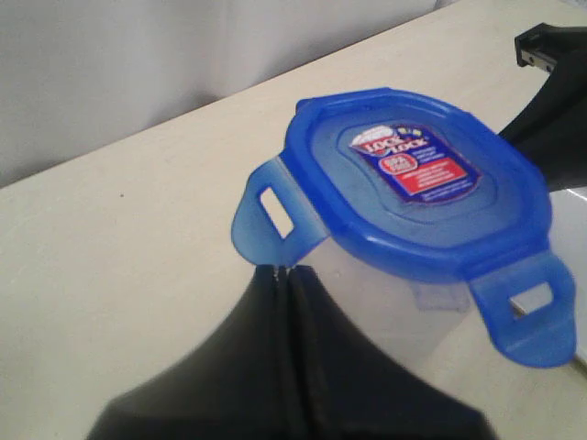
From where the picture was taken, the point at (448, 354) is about 29 cm away.
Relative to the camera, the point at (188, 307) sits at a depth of 29 cm.
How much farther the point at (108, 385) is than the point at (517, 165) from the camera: 10 cm.
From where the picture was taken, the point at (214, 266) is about 32 cm away.
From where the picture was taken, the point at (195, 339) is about 28 cm away.
